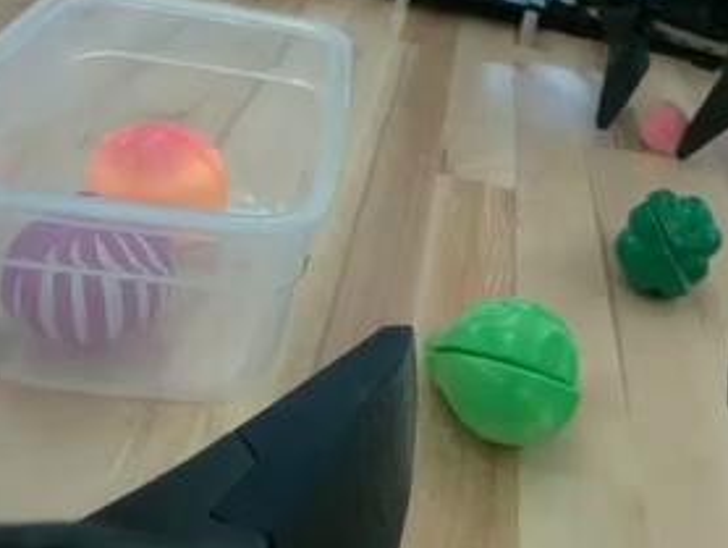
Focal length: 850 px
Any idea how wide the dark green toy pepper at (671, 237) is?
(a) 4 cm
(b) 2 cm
a
